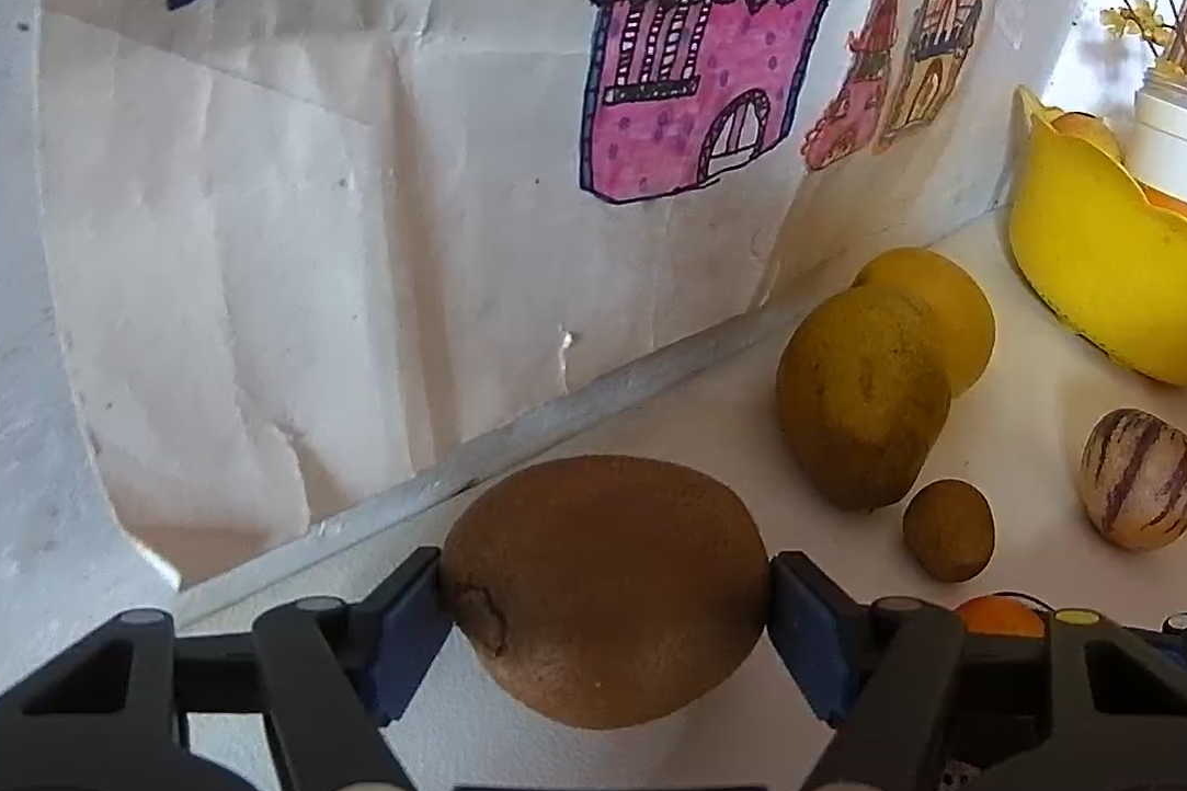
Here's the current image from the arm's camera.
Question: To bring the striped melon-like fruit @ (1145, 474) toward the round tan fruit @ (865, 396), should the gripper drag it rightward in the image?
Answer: no

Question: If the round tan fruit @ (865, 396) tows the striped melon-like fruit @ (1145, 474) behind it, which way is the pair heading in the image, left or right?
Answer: left

